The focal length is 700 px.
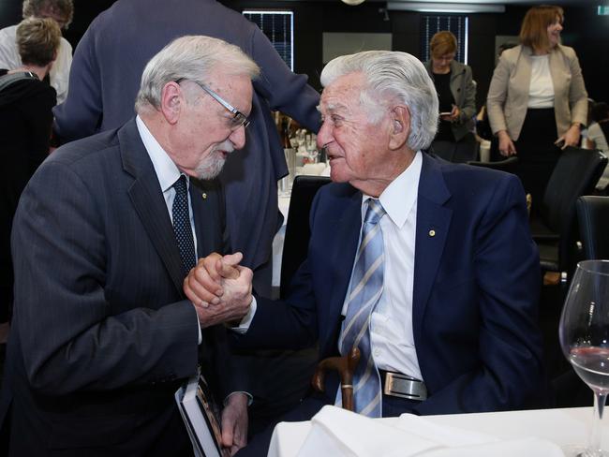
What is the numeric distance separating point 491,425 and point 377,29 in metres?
14.7

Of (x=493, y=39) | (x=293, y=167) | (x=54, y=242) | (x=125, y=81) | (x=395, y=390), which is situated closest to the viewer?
(x=54, y=242)

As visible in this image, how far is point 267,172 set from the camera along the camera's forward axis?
2.48 m

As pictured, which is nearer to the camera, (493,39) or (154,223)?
(154,223)

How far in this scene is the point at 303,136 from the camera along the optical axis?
15.7 ft

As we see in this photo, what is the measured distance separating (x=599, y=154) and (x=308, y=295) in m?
1.90

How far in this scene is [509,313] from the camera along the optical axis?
5.13ft

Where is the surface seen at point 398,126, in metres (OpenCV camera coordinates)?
(0.23, -0.25, 1.74)

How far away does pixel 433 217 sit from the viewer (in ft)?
5.45

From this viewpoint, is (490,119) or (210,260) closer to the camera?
(210,260)

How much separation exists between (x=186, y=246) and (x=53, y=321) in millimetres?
412

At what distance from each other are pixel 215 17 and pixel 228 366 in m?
1.18

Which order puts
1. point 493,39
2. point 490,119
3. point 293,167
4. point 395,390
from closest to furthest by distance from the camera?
point 395,390 → point 293,167 → point 490,119 → point 493,39

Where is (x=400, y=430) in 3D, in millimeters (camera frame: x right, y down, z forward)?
(122, 257, 893)

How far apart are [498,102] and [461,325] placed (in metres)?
3.76

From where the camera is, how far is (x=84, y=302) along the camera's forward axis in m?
1.41

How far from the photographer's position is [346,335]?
5.77ft

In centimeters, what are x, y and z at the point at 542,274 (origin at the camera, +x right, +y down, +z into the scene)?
(143, 28, 420)

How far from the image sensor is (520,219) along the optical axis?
1640 millimetres

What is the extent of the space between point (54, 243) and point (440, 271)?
85 centimetres

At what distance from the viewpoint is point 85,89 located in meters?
2.50

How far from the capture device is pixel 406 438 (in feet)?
2.90

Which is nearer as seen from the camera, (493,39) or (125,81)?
(125,81)
